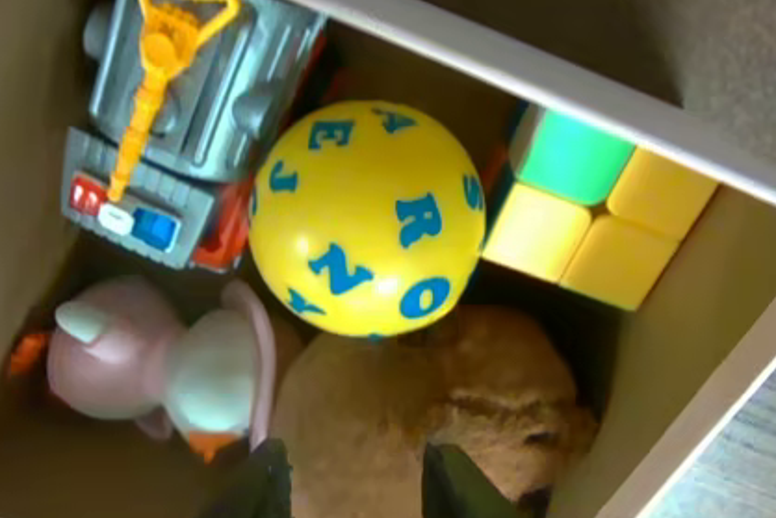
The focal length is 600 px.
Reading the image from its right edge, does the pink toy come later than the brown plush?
yes
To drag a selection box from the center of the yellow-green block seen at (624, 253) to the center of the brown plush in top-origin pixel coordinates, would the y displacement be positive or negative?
positive
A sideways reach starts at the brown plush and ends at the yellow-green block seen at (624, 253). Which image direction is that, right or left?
right
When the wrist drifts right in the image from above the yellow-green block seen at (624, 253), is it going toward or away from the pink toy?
away from
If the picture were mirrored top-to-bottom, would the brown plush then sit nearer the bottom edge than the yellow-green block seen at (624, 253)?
no
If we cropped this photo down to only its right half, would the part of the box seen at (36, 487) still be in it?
no
